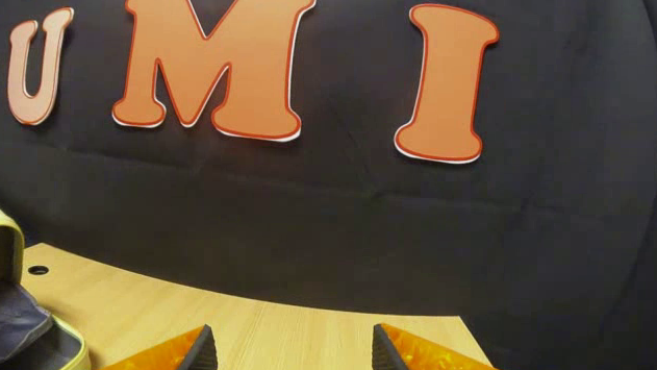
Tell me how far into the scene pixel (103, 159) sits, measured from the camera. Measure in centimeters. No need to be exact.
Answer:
The camera is 55 centimeters from pixel (103, 159).
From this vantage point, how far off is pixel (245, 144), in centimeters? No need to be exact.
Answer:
The camera is 54 centimeters from pixel (245, 144).
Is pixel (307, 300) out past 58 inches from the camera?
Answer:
Nope
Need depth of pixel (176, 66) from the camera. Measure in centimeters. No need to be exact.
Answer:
49 centimeters, roughly.
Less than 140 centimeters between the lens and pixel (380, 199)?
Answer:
Yep
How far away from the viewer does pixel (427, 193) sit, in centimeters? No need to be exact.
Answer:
It's 56 centimeters away.
